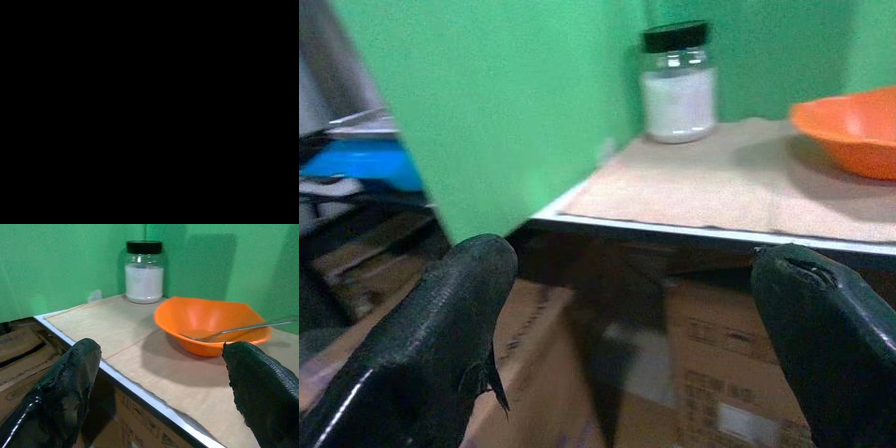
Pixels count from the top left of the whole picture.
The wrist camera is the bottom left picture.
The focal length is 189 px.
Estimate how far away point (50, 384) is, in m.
0.060
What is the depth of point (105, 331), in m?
0.370
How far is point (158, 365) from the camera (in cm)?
27.4
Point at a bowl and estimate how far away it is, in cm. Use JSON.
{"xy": [210, 325], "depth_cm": 36.1}
